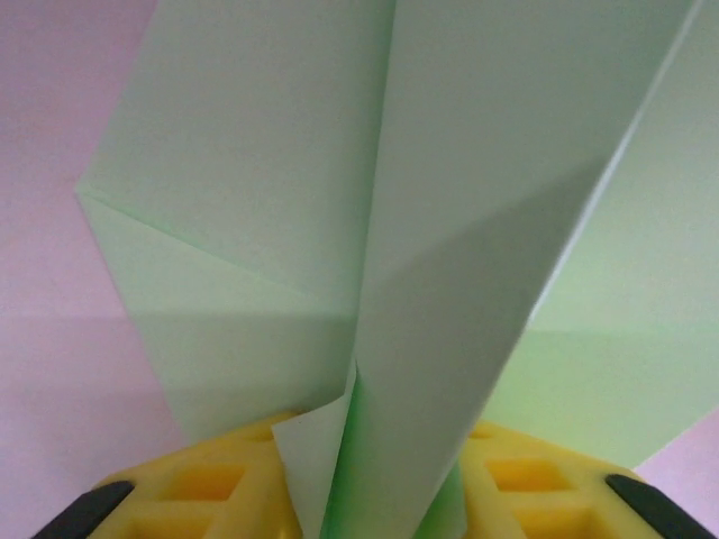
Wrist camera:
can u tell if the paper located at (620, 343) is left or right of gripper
right
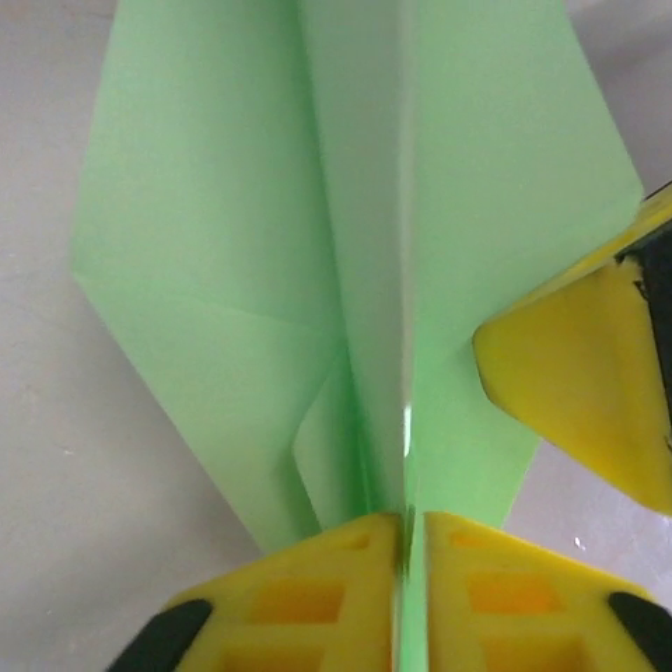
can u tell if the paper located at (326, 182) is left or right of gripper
left
